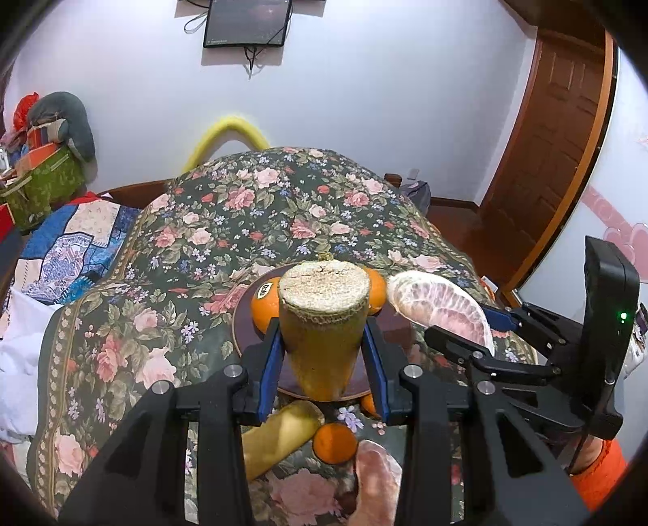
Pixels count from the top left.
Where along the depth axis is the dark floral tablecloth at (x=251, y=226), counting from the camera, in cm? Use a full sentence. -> From the viewpoint of this photo, the dark floral tablecloth at (x=251, y=226) is 42.9 centimetres away.
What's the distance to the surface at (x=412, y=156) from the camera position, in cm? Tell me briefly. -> The depth of the surface at (x=412, y=156) is 159.0 centimetres.
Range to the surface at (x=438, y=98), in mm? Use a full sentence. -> The surface at (x=438, y=98) lies at roughly 1283 millimetres from the camera.
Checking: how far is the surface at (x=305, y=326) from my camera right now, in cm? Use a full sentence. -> The surface at (x=305, y=326) has a depth from the camera of 9.1 centimetres.
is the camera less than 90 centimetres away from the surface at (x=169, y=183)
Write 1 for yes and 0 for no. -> 1
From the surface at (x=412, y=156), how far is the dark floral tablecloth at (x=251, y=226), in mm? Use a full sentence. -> The surface at (x=412, y=156) and the dark floral tablecloth at (x=251, y=226) sit about 1546 millimetres from each other.
